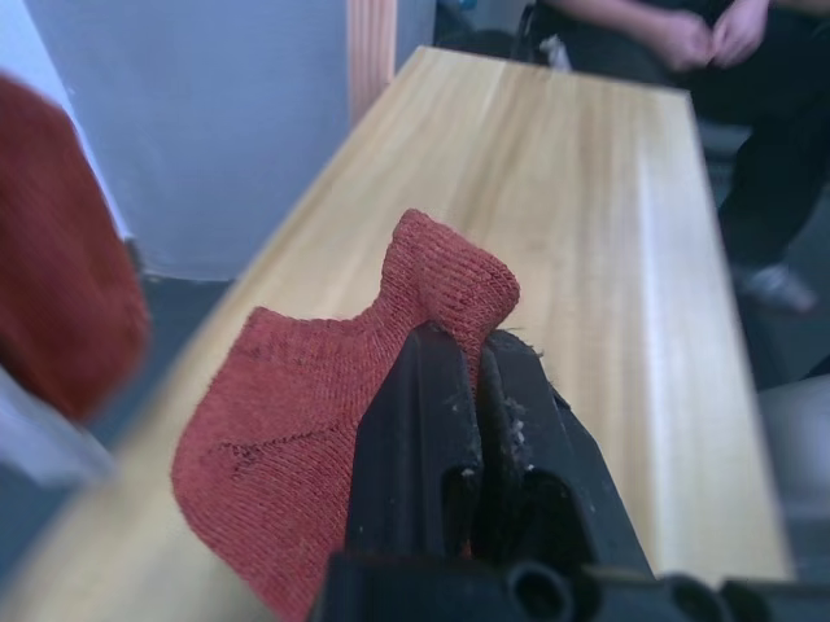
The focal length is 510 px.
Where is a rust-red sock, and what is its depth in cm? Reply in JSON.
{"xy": [266, 446], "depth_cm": 10.5}
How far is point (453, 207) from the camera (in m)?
0.356
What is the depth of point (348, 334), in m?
0.123
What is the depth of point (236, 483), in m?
0.102
